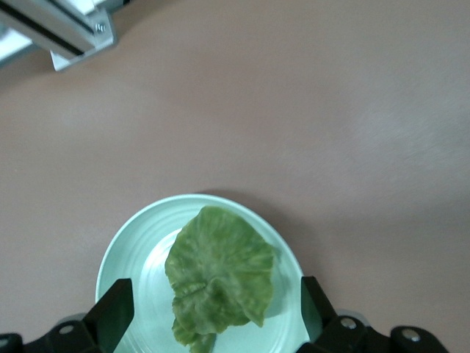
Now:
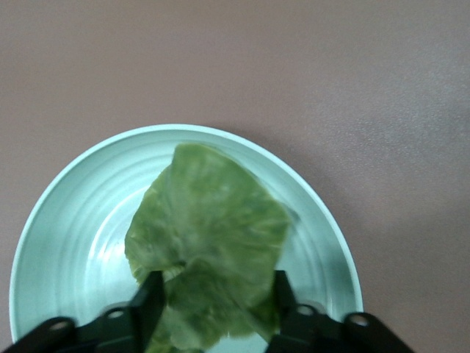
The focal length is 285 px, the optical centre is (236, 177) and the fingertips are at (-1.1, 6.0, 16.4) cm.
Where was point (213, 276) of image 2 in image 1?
[225, 289]
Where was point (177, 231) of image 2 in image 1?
[201, 261]
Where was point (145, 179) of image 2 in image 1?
[177, 224]
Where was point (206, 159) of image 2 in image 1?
[223, 216]
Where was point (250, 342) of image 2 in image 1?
[245, 326]
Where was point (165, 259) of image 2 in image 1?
[193, 278]
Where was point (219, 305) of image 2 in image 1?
[227, 306]
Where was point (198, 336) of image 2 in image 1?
[214, 326]
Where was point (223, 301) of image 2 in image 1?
[230, 303]
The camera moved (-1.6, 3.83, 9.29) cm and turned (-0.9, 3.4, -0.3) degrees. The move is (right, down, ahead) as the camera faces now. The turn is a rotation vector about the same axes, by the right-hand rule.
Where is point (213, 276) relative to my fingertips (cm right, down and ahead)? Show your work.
Match in image 1: (225, 289)
Lens distortion: small
Corrected for the turn = (225, 289) rotated by (0.9, -3.4, 0.3) degrees = (208, 284)
Disparity in y = 284 - 276 = 8 px, too small to triangulate
Depth by eye: about 14.7 cm
Right of the camera = (x - centre x) * depth / focal length = (213 - 236) * 14.7 / 285 = -1.2 cm
Down from the camera = (y - centre y) * depth / focal length = (276 - 177) * 14.7 / 285 = 5.1 cm
From the fingertips = (right, down, depth) - fingertips = (-1.2, 5.1, 14.7) - (-1.1, 6.0, 16.4) = (-0.1, -0.9, -1.7) cm
Between the fingers? maybe
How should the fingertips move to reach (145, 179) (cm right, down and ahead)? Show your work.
Match in image 1: (177, 224)
Lens distortion: small
Corrected for the turn = (177, 224) rotated by (0.9, -3.4, 0.3) degrees = (159, 220)
Disparity in y = 220 - 179 = 41 px
Pixels from centre = 220 - 177 = 43 px
Depth = (focal length * move down - pixels from centre * move ahead) / disparity = (285 * 3.83 - 43 * 9.29) / 41 = (1091.55 - 399.47) / 41 = 692.08 / 41 = 16.9 cm
Right of the camera = (x - centre x) * depth / focal length = (145 - 236) * 16.9 / 285 = -5.4 cm
Down from the camera = (y - centre y) * depth / focal length = (179 - 177) * 16.9 / 285 = 0.1 cm
From the fingertips = (right, down, depth) - fingertips = (-5.4, 0.1, 16.9) - (-1.1, 6.0, 16.4) = (-4.3, -5.9, 0.5) cm
Between the fingers? no
